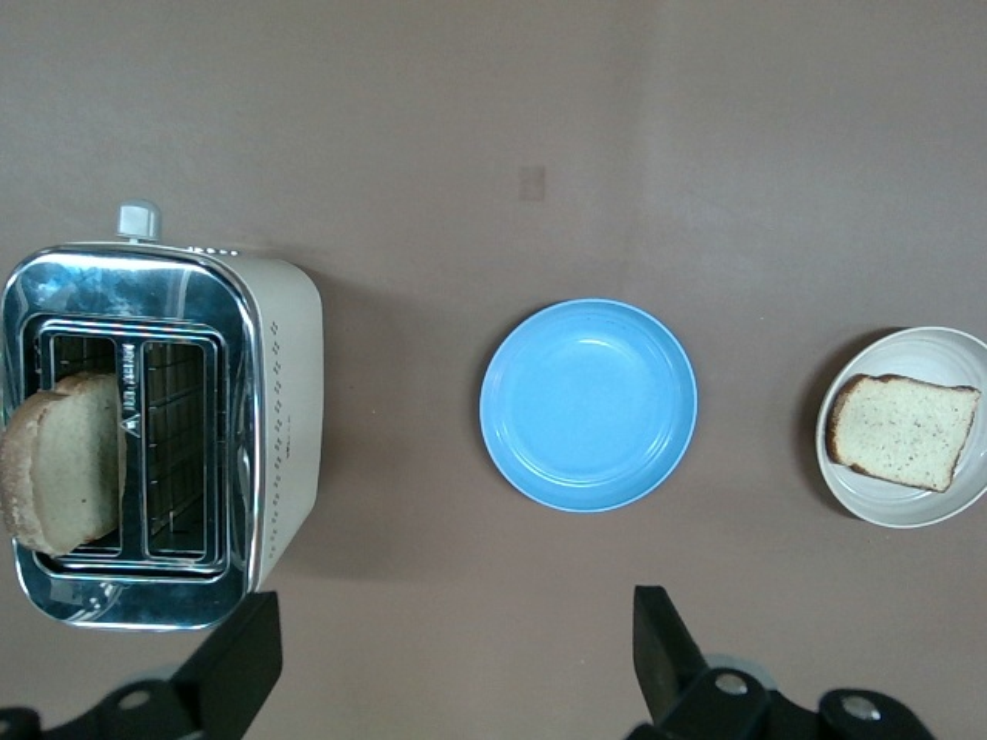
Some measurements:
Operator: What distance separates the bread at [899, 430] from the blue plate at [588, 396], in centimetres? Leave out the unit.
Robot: 30.3
